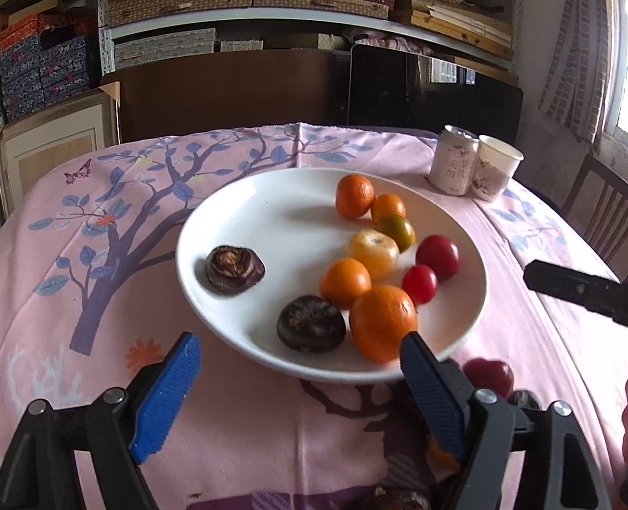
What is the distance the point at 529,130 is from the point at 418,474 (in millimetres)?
1664

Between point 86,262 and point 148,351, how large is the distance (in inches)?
5.36

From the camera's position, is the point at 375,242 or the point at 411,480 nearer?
the point at 411,480

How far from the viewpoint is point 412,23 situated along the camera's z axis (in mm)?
858

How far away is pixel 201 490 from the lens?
0.373ft

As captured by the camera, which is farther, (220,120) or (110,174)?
(220,120)

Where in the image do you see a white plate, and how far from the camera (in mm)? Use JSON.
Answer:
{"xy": [256, 212], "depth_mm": 292}

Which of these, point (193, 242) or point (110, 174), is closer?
point (193, 242)

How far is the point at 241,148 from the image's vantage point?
0.432 m

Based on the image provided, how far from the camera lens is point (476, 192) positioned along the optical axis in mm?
398

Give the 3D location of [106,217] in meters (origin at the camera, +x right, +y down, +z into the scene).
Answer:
(-0.246, -0.046, 0.289)

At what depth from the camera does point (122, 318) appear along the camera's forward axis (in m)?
0.192

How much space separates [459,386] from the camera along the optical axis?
3.00 inches

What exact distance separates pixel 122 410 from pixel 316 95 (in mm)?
1152

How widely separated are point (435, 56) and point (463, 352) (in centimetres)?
143.7

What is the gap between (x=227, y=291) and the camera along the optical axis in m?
0.207

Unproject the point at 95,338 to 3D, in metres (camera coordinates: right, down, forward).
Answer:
(-0.165, 0.063, 0.173)

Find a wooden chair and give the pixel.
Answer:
(612,217)

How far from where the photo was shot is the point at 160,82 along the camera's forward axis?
2.720ft
